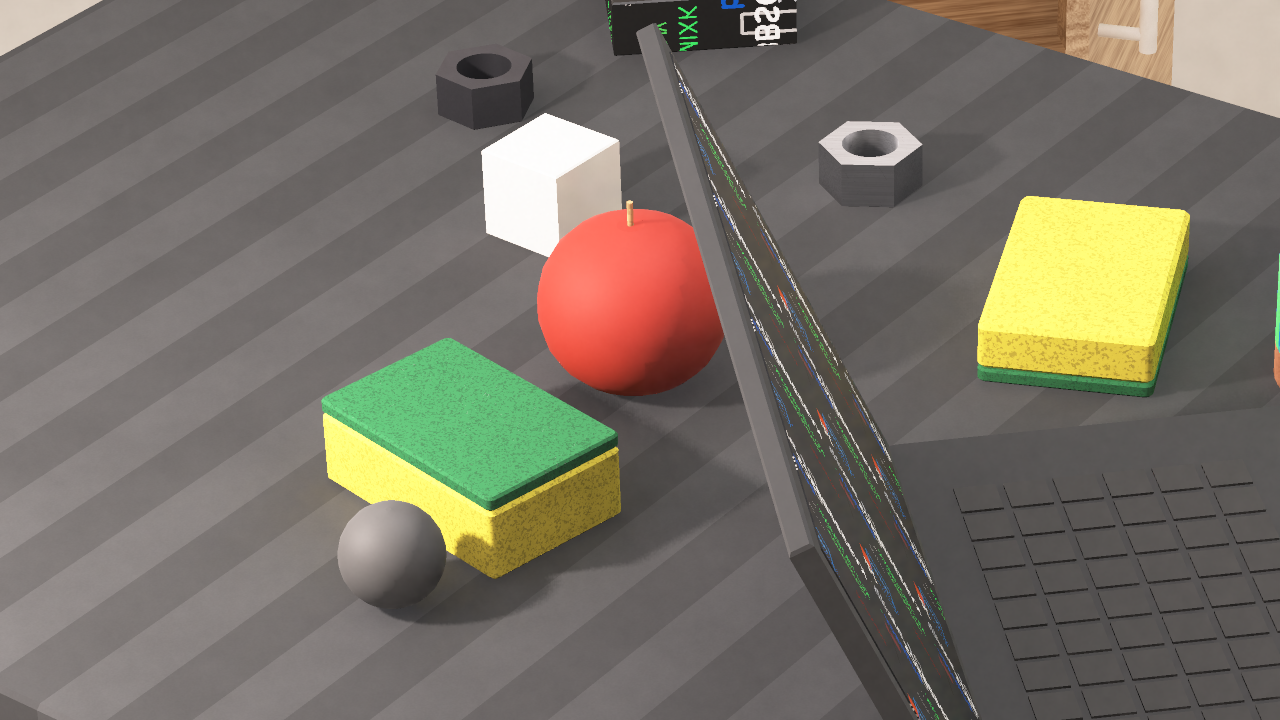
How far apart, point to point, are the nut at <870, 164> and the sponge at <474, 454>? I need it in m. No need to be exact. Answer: 0.3 m
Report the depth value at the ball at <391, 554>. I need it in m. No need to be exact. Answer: 1.5 m
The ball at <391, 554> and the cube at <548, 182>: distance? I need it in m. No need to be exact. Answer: 0.3 m
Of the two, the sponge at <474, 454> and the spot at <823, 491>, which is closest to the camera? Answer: the spot at <823, 491>
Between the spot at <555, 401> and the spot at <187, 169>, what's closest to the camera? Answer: the spot at <555, 401>
